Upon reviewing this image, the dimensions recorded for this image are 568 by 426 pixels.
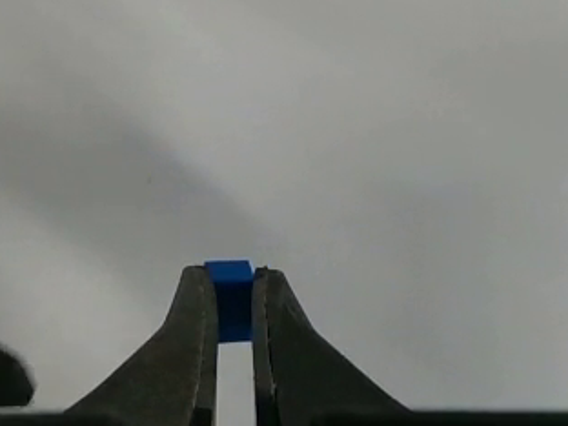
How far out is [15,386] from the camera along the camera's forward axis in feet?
0.58

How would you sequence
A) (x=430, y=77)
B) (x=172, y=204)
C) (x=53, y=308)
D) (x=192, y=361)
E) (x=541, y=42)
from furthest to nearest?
(x=53, y=308) → (x=172, y=204) → (x=430, y=77) → (x=541, y=42) → (x=192, y=361)

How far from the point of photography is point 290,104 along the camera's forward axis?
37.2cm

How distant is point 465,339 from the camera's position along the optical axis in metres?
0.34

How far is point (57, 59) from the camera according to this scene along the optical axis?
44.6cm

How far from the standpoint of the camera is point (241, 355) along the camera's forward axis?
3.97 inches

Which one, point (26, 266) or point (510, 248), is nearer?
point (510, 248)

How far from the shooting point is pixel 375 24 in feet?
1.14

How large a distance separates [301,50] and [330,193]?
76mm

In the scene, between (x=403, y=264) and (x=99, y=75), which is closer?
(x=403, y=264)

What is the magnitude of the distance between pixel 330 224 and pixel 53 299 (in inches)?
7.99

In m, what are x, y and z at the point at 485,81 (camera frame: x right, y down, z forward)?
(0.091, -0.060, 0.325)

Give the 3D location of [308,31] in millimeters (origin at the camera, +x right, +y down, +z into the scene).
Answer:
(12, -93, 364)

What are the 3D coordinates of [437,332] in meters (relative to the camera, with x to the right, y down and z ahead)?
(0.072, 0.056, 0.344)

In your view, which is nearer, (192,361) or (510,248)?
(192,361)

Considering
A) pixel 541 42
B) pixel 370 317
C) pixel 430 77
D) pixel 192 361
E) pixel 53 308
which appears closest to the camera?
pixel 192 361

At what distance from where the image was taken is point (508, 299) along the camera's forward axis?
327 millimetres

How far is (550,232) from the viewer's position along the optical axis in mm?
317

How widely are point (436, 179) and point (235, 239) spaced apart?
11.5cm

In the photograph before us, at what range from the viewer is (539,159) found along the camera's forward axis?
317mm

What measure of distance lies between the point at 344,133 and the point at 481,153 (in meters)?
0.07

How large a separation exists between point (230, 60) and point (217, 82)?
0.046 ft
